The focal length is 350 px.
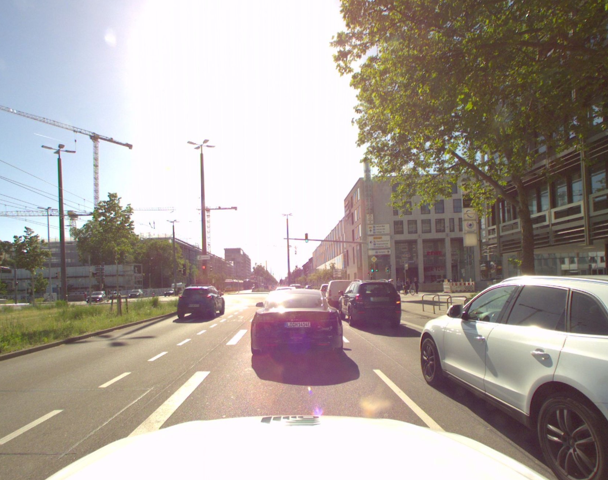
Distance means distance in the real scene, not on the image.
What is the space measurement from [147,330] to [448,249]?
6384 cm

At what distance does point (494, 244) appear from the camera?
1152 inches

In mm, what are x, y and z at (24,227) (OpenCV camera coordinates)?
(-21424, -965, 26149)

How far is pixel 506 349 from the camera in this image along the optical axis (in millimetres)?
3455

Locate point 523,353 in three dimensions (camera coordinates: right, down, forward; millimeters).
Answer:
(1952, 1014, 3202)

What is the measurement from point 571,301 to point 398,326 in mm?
9964

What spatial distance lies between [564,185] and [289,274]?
49239mm

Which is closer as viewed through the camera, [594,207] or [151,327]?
[151,327]

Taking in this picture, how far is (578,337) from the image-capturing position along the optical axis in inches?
109

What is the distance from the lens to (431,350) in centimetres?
527

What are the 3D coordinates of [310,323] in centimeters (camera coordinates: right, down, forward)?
(10, 164, 689)

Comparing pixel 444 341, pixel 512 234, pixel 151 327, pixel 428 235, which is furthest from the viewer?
pixel 428 235

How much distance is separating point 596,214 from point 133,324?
76.6 feet

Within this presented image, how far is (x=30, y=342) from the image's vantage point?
8.51 meters

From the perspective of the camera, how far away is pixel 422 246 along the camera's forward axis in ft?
221

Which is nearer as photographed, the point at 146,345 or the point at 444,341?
the point at 444,341

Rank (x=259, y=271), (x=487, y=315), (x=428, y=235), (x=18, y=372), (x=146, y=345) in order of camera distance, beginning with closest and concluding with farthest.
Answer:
(x=487, y=315) → (x=18, y=372) → (x=146, y=345) → (x=428, y=235) → (x=259, y=271)

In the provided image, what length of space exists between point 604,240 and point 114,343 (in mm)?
24795

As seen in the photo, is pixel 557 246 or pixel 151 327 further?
pixel 557 246

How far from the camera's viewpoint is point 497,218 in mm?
26878

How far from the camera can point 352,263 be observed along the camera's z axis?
78.3 meters

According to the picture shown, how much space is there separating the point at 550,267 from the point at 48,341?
266 ft

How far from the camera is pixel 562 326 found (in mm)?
2968
